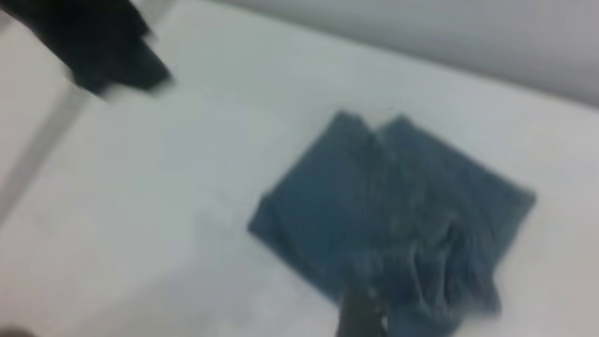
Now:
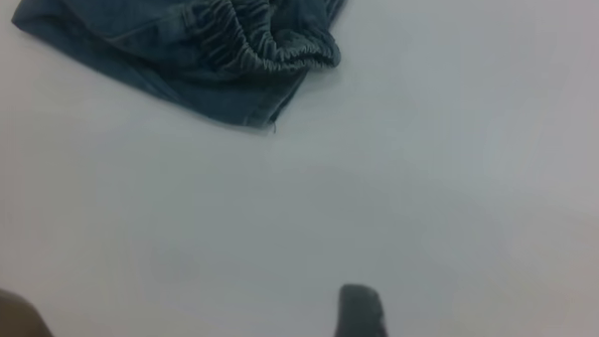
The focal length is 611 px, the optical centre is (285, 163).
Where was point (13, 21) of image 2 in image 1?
[247, 227]
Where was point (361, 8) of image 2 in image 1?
[528, 249]
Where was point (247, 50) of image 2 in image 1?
[421, 304]
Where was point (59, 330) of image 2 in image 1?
out of view
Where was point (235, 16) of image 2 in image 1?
[415, 278]
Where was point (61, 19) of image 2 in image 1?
[282, 237]
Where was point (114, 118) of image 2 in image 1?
[313, 328]
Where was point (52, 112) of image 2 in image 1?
[269, 314]
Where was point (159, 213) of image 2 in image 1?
out of view
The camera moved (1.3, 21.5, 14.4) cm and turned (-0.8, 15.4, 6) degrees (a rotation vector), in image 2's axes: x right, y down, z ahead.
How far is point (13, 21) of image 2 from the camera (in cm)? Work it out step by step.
In image 1: (247, 227)
Lens distortion: small
Without the rotation = (247, 227) rotated by (0.8, -15.4, -6) degrees = (83, 234)
Shift in y = 234 − 21 = 213 px
Pixels from centre = 234 − 163 = 71 px
Depth = (focal length × move down − pixels from centre × move ahead) ÷ shift = (611 × 21.5 − 71 × 14.4) ÷ 213 = (13136.5 − 1022.4) ÷ 213 = 12114.1 ÷ 213 = 56.9 cm
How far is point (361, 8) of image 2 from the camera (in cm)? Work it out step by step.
In image 1: (528, 249)
Lens distortion: small
Without the rotation = (528, 249) rotated by (0.8, -15.4, -6) degrees = (359, 219)
Shift in y = 219 − 8 = 211 px
Pixels from centre = 219 − 163 = 56 px
Depth = (focal length × move down − pixels from centre × move ahead) ÷ shift = (611 × 21.5 − 56 × 14.4) ÷ 211 = (13136.5 − 806.4) ÷ 211 = 12330.1 ÷ 211 = 58.4 cm
